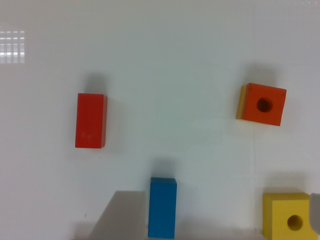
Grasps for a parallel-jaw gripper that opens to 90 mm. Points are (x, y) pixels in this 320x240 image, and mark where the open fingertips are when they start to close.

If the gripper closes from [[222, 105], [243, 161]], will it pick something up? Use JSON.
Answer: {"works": false, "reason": "slips"}

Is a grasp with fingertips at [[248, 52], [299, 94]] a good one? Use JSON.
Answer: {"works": false, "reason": "slips"}

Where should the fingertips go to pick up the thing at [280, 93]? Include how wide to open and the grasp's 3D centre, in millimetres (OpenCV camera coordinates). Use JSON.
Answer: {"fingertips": [[230, 100], [285, 110]], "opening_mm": 64, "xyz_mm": [111, -16, 352]}

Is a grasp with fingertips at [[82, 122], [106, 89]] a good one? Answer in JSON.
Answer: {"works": false, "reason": "finger_hits_object"}

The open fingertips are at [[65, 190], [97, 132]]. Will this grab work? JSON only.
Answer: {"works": false, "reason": "finger_hits_object"}

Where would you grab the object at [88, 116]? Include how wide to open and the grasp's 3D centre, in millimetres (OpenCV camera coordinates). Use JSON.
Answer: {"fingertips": [[71, 119], [115, 122]], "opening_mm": 52, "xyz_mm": [-78, 2, 354]}

